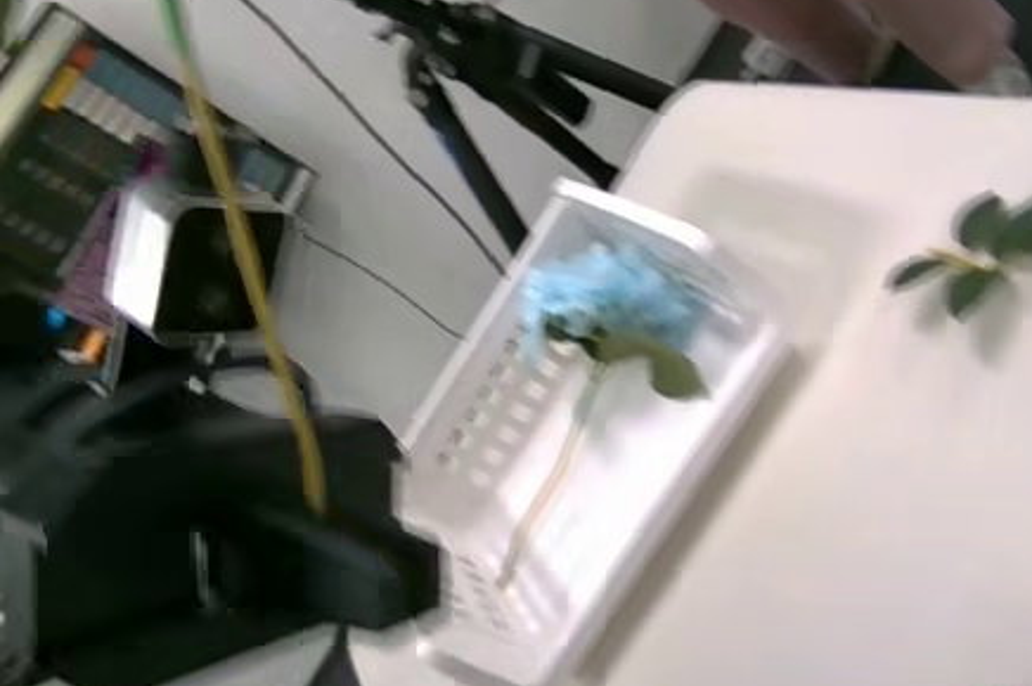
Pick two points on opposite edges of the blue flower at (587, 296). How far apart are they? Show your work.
Actual span ≈ 14.8 cm
Edges: (524, 296), (699, 296)
Span in the image = 699 - 524 = 175 px
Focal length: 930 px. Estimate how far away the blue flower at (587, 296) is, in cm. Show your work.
Depth = focal length × actual span / span in the image = 930 × 14.8 / 175 = 78.7 cm
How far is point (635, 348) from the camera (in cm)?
77.9
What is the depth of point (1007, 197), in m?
0.603
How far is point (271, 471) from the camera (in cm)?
26.0
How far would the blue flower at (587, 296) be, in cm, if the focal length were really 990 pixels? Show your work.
Depth = focal length × actual span / span in the image = 990 × 14.8 / 175 = 83.7 cm
